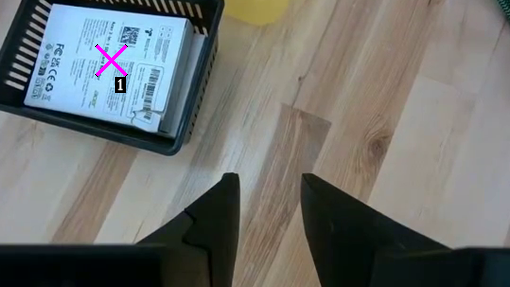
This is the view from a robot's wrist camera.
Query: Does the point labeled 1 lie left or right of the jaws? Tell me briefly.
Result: Left, that's it.
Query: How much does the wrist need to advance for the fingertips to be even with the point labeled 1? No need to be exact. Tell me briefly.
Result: 133 millimetres or so.
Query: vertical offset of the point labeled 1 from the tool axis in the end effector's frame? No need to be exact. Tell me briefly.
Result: Roughly 30 millimetres up.
